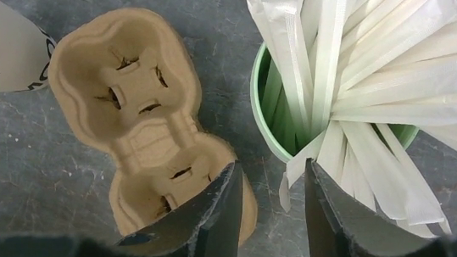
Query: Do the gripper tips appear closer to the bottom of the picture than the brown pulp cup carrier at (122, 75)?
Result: Yes.
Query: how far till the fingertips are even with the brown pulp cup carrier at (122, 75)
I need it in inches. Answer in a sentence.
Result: For the fingertips to be even with the brown pulp cup carrier, the arm must advance 6.4 in.
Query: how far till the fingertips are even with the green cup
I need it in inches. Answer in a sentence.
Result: For the fingertips to be even with the green cup, the arm must advance 1.9 in.
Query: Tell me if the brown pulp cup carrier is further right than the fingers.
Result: no
